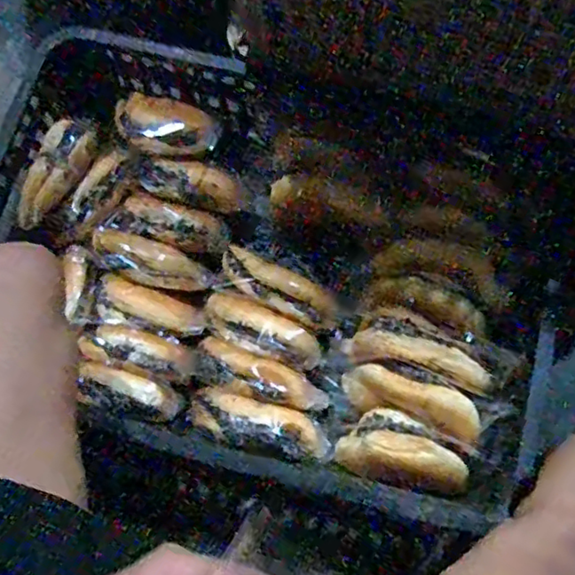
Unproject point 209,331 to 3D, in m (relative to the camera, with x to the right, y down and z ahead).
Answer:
(-0.086, 0.049, 0.670)

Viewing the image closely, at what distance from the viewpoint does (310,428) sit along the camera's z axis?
62.6 cm

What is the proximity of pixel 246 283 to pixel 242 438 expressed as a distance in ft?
0.542

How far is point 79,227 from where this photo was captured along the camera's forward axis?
0.701m

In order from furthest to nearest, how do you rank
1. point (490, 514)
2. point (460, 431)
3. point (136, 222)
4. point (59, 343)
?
point (136, 222) → point (460, 431) → point (490, 514) → point (59, 343)

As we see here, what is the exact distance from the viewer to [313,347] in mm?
668

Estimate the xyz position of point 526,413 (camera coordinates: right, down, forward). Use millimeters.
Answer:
(234, 123, 592)

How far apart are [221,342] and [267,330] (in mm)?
54

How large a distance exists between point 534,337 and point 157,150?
470mm

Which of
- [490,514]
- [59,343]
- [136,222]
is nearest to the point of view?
[59,343]

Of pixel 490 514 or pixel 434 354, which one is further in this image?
pixel 434 354

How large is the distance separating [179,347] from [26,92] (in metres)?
0.327

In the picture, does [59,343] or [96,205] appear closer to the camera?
[59,343]

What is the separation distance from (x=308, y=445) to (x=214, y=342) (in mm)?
150

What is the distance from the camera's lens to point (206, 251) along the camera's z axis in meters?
0.712

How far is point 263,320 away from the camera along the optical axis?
2.139 ft

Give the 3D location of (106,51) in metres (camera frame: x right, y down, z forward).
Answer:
(-0.205, -0.266, 0.683)

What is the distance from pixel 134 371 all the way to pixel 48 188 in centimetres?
23.4

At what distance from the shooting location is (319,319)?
26.32 inches

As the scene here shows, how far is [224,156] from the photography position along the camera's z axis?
2.381ft

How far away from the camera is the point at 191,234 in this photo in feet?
2.290

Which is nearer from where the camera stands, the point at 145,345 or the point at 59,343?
the point at 59,343

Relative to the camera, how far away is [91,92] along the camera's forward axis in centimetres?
69.4
